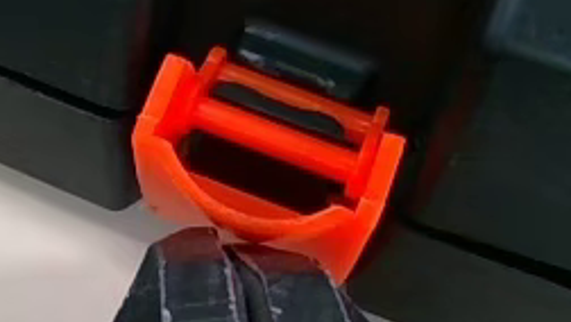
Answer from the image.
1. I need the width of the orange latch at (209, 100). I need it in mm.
19 millimetres
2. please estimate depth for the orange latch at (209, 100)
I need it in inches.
4.0 inches
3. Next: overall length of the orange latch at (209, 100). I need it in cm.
2.8 centimetres
